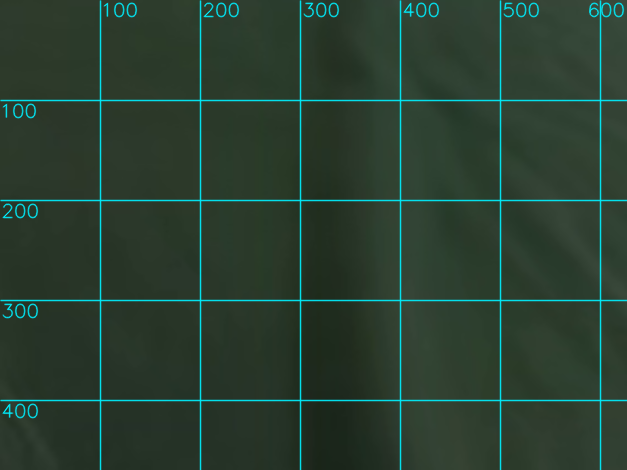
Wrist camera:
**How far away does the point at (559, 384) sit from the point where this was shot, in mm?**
351mm

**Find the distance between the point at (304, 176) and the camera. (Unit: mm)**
378mm

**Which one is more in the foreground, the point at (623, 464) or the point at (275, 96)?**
the point at (623, 464)

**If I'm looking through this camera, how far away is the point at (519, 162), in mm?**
435mm

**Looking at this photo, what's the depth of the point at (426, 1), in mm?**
501mm

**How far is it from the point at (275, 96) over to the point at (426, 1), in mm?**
116mm

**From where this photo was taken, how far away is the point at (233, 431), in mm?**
289mm

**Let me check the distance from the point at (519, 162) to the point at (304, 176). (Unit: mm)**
88mm

